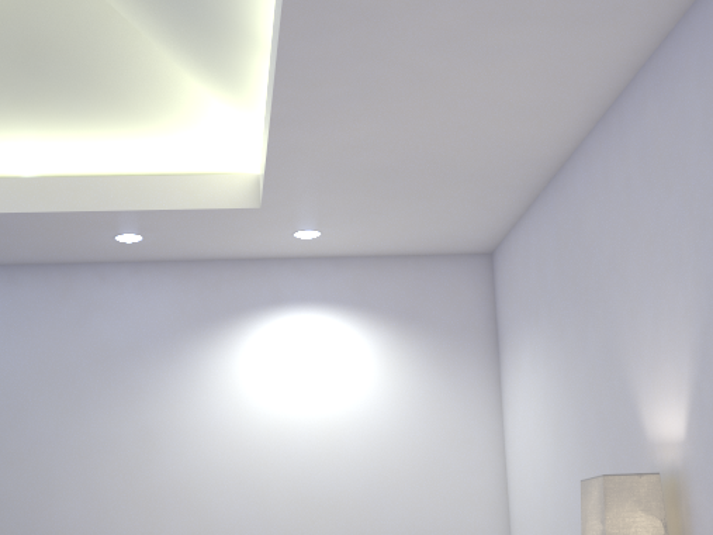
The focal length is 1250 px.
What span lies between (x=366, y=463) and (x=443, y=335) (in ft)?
2.46

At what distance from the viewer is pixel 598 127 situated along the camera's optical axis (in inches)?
181

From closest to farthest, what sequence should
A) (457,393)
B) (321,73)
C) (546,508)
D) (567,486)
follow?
(321,73), (567,486), (546,508), (457,393)

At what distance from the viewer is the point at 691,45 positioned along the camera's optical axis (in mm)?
3737

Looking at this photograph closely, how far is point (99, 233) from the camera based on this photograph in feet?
18.4

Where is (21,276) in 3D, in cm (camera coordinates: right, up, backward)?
(-161, -5, -604)

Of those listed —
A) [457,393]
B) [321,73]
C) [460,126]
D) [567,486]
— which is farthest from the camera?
[457,393]

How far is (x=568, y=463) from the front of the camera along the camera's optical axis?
498 cm

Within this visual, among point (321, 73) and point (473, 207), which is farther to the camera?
point (473, 207)

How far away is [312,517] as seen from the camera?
5.90m

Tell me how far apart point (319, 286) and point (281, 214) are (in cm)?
77

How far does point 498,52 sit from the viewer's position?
13.1ft

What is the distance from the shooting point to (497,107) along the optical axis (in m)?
4.42

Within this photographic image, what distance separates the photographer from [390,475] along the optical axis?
5.99m

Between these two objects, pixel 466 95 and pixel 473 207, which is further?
pixel 473 207

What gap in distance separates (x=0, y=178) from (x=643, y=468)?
3.02 m

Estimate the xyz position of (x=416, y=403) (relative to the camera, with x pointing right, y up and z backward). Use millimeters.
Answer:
(298, -666, -6094)

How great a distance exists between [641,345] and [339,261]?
7.73 ft

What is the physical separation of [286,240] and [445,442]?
1255 millimetres

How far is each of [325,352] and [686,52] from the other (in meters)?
2.79

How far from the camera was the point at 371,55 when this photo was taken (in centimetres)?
395

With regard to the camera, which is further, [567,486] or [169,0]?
[567,486]

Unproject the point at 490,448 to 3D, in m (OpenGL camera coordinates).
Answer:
(0.66, -0.89, -6.07)
